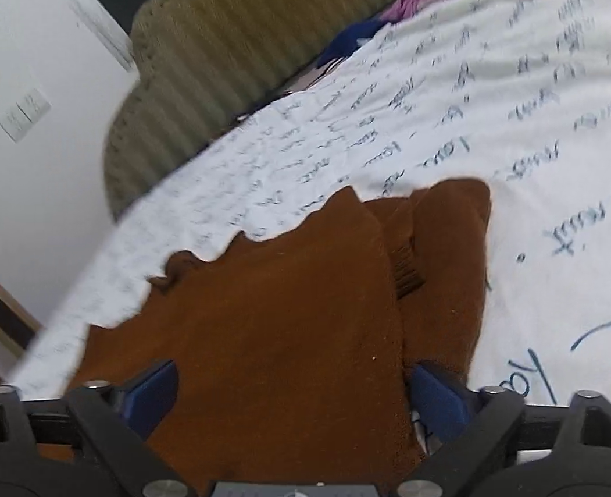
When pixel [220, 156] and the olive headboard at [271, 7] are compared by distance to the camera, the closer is pixel [220, 156].
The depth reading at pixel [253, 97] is 145.4 centimeters.
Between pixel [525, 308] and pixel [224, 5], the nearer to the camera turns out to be pixel [525, 308].
